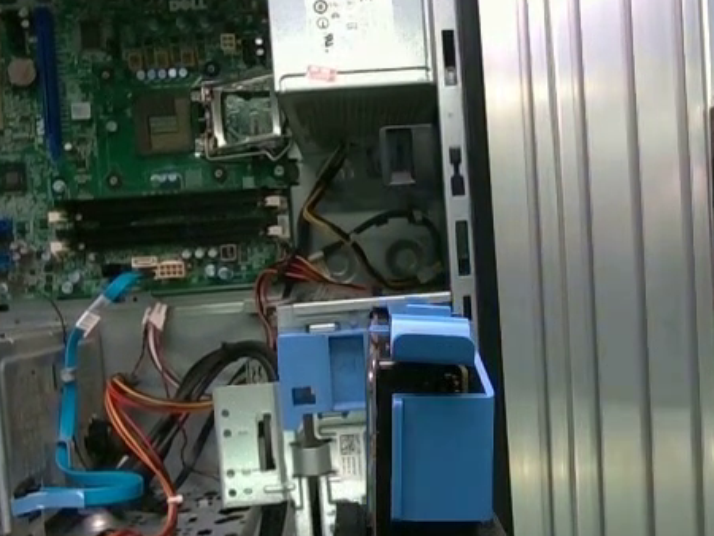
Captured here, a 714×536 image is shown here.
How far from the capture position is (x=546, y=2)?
474 millimetres

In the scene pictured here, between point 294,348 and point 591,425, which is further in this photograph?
point 591,425

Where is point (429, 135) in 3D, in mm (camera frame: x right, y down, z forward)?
(36, -66, 314)

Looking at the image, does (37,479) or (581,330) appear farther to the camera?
(581,330)

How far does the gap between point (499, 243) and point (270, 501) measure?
261 mm

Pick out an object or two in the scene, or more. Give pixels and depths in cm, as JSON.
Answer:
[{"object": "disk", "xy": [429, 419], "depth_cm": 12.0}]

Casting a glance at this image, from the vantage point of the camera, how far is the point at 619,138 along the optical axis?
472 mm

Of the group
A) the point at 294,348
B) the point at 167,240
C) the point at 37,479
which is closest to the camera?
the point at 294,348

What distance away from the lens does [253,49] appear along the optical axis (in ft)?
1.471

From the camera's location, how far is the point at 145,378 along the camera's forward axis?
1.492ft

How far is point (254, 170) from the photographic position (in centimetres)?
45.1

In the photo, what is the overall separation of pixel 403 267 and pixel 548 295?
4.45 inches

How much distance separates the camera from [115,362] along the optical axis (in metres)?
0.460

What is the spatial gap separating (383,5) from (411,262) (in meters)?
0.196

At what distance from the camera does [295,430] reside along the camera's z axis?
30.6 cm

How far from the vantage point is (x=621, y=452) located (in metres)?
0.469

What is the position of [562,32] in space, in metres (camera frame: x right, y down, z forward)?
(0.155, -0.178, 0.474)
